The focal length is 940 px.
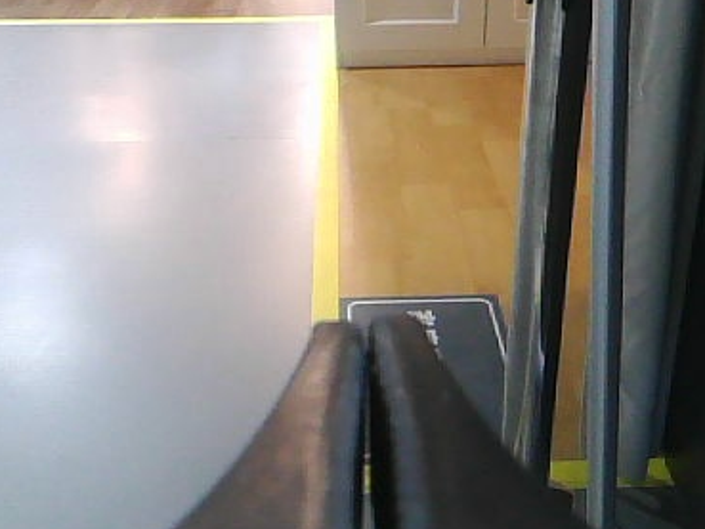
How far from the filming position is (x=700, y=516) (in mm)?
1309

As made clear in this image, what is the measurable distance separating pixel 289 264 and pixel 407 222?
0.31m

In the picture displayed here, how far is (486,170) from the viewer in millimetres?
2323

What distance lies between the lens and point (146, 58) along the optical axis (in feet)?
10.40

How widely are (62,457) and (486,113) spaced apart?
5.202ft

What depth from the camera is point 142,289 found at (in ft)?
6.27

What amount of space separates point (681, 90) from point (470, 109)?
1.61m

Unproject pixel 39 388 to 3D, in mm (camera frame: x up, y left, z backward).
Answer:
(-207, 530, -1651)

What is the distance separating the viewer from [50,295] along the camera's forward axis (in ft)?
6.23

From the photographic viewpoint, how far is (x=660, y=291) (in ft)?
4.07

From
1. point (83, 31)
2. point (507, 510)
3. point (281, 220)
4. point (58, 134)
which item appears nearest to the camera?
point (507, 510)

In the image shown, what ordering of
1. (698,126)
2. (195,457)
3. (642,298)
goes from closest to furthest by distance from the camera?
(698,126) → (642,298) → (195,457)

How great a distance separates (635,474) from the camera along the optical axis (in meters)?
1.42

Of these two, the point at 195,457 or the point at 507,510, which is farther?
the point at 195,457

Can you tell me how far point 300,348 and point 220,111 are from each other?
1204 mm

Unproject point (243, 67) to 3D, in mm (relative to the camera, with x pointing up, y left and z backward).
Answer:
(641, 357, -3040)

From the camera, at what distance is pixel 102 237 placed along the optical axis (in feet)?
6.88

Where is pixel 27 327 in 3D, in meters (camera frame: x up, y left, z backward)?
(-0.115, 0.606, -1.808)

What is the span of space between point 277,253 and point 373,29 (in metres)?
1.28

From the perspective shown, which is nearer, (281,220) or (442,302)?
(442,302)

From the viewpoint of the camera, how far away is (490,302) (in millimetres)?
1819

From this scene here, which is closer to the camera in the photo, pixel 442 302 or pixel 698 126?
pixel 698 126

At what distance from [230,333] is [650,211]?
0.86m
